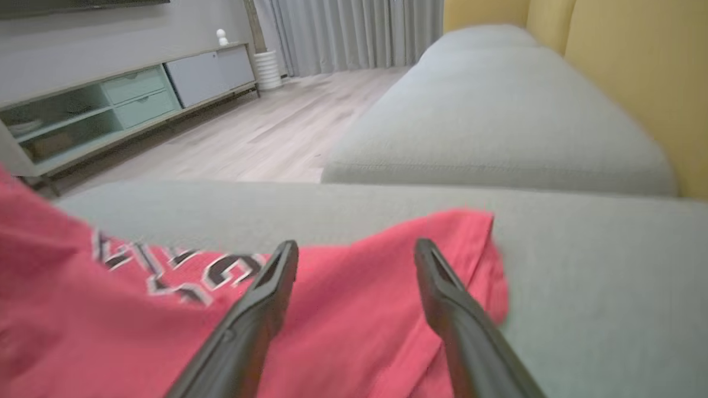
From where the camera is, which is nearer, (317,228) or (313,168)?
(317,228)

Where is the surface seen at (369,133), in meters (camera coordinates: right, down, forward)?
(0.030, -0.124, 0.569)

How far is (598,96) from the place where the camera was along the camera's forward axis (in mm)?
580

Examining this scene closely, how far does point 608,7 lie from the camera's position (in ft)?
2.497

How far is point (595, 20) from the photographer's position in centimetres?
85.4

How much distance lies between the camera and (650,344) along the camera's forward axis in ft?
0.464

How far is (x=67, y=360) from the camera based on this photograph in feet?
0.472

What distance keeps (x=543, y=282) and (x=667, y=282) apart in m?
0.078

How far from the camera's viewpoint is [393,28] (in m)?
3.214

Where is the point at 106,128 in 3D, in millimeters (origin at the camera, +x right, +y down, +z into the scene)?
(-1562, -451, 1825)

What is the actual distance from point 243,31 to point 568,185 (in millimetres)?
3475

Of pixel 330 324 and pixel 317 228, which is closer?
pixel 330 324

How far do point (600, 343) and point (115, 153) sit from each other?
2.685 meters

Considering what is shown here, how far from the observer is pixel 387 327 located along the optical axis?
0.156 metres

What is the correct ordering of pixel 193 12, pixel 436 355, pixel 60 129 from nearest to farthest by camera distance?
pixel 436 355
pixel 60 129
pixel 193 12

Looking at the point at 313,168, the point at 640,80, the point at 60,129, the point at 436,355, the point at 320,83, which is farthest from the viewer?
the point at 320,83

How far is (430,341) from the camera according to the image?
0.146 metres

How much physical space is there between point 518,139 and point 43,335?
1.800 ft

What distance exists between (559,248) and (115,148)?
2.678 metres

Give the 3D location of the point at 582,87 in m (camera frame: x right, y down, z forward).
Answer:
(0.489, -0.238, 0.630)

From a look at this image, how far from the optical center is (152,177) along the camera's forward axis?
5.028 feet

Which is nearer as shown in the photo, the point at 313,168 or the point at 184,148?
the point at 313,168

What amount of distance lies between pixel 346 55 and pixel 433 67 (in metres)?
2.857
